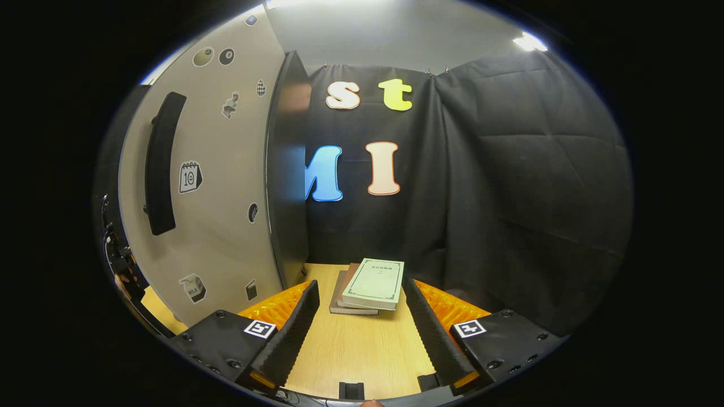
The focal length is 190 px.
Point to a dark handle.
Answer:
[160,164]

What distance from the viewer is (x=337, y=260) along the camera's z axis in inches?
32.82

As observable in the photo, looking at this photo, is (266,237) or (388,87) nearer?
(266,237)

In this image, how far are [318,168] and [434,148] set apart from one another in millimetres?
557

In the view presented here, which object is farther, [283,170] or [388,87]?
[388,87]

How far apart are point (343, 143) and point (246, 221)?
627 millimetres

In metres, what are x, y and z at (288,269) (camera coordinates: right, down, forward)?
(-0.204, 0.191, 0.438)

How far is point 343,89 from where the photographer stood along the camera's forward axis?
76.1cm

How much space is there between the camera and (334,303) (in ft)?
1.552

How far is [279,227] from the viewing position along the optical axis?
1.313 feet

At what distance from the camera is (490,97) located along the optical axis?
0.468 m

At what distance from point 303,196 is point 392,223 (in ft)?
1.391

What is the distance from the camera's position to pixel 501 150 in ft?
1.611

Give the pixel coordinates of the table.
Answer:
(350, 350)

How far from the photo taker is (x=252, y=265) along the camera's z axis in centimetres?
29.2

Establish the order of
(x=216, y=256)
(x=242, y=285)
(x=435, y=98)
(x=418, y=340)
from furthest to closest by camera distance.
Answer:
1. (x=435, y=98)
2. (x=418, y=340)
3. (x=242, y=285)
4. (x=216, y=256)

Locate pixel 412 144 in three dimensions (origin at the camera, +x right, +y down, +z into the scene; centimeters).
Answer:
(23.6, -34.4, 80.0)

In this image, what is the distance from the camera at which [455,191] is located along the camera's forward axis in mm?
719

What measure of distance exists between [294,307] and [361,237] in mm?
738
